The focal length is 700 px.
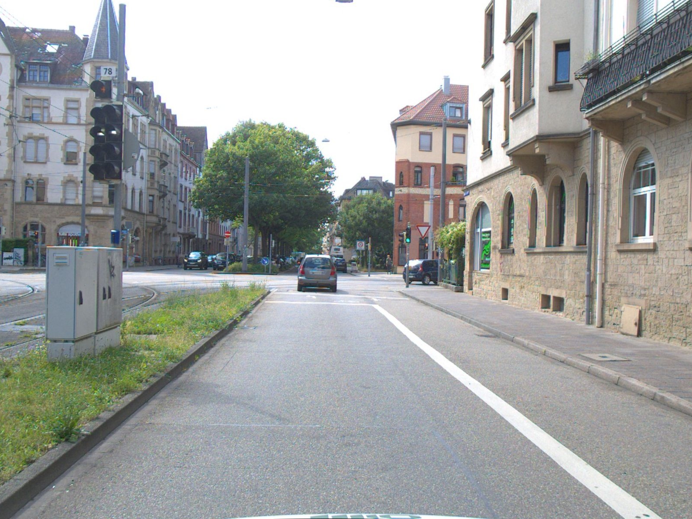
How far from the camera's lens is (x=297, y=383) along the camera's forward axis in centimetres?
853

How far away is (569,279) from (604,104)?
5.38 m

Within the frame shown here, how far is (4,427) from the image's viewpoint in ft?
18.1

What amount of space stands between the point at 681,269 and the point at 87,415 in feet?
36.3

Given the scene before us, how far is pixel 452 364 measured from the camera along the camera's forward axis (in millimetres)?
10497

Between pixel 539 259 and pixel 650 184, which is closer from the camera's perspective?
pixel 650 184

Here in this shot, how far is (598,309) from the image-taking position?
16513mm

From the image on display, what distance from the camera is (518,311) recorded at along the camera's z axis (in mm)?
20463

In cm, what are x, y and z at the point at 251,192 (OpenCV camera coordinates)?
(-840, -567, 6188)

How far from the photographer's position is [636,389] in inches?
359

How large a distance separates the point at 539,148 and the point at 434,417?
12950 mm

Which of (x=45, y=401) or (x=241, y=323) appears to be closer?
(x=45, y=401)

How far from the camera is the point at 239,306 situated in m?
18.0

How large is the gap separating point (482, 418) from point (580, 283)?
1194 cm

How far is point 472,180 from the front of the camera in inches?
1193

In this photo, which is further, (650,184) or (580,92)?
(580,92)

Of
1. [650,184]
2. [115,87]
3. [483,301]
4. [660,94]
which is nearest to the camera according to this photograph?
[115,87]

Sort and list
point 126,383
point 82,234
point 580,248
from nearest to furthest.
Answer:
point 126,383
point 580,248
point 82,234

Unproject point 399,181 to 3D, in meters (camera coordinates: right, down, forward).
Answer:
(5.32, -7.46, 70.00)

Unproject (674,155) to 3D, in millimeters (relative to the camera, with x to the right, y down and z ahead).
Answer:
(6209, -1886, 13363)

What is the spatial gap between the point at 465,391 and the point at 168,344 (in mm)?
4626

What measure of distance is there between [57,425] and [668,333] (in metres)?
11.5

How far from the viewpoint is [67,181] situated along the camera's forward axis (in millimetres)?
63754
